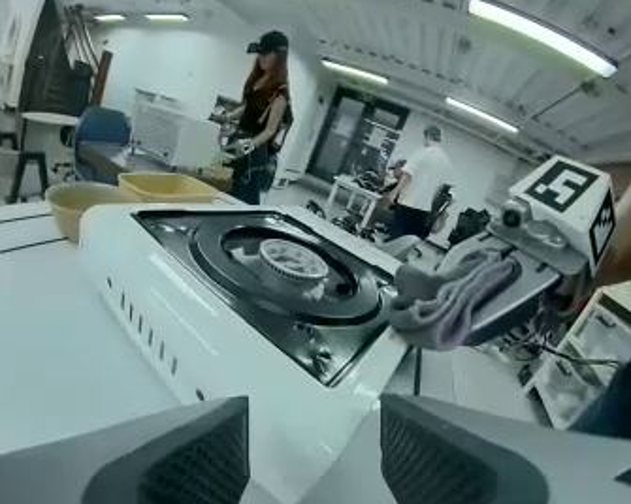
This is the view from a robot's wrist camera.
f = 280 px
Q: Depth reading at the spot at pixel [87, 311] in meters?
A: Depth: 0.212 meters.
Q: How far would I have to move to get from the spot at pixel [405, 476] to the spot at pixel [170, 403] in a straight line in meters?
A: roughly 0.170 meters
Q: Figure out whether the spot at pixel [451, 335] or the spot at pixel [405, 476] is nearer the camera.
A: The spot at pixel [405, 476], I think.
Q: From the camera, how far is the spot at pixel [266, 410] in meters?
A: 0.130 meters, roughly.
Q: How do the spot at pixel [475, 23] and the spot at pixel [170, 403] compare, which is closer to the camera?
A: It's the spot at pixel [170, 403].
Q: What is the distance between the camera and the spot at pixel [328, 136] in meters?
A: Its depth is about 5.543 meters.
